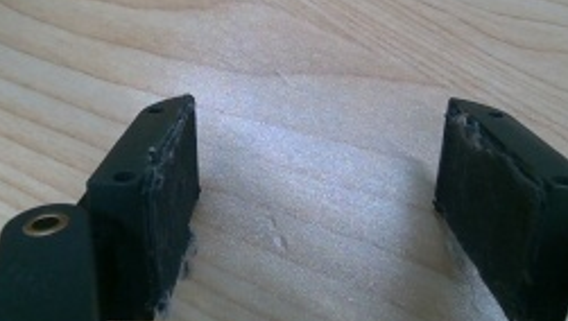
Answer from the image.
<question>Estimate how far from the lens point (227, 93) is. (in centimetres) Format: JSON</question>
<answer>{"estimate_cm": 12.1}</answer>
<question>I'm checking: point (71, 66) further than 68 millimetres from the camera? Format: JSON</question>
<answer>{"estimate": true}</answer>
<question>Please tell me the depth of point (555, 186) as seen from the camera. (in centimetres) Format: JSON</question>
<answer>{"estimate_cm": 6.6}</answer>
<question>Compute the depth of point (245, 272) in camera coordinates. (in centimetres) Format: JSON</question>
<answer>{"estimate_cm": 10.3}</answer>
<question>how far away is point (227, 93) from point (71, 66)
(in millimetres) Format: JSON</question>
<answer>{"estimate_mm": 41}</answer>
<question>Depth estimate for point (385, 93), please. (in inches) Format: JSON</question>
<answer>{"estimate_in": 4.8}</answer>
